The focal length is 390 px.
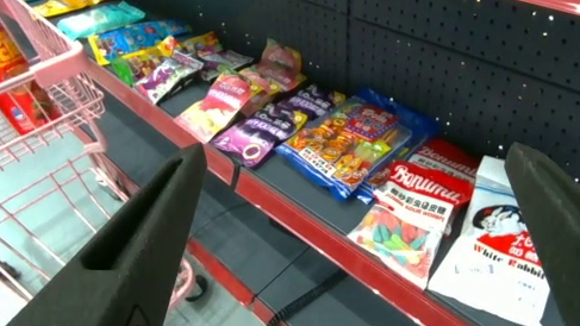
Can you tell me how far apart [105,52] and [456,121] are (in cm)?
80.2

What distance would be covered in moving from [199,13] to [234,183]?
1.941 ft

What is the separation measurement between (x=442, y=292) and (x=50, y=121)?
0.575m

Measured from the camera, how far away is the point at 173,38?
1.009 metres

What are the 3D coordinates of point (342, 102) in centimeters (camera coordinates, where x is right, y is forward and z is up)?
(10.1, 74.2, 11.4)

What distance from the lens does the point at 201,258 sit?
1.055m

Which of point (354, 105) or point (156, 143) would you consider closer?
point (354, 105)

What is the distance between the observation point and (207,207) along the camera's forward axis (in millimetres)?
1127

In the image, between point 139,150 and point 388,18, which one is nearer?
point 388,18

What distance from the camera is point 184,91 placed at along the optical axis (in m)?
0.877

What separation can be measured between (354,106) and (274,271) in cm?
47.9

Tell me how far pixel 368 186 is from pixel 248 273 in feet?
1.662

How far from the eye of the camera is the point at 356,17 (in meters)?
0.705

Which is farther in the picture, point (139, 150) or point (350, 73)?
point (139, 150)

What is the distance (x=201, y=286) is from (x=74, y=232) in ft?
1.627

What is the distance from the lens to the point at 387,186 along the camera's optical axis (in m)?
0.572

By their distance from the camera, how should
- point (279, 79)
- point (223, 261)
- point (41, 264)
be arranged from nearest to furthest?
point (279, 79) < point (223, 261) < point (41, 264)

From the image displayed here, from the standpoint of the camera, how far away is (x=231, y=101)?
2.542 ft

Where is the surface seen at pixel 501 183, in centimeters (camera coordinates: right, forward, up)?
(29.8, 52.7, -2.9)

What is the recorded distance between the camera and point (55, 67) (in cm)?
54.3

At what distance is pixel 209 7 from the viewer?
102.7 centimetres

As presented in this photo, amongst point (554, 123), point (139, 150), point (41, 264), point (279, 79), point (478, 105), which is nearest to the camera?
point (554, 123)

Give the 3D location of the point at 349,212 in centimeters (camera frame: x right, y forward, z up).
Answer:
(9.0, 58.1, -7.4)
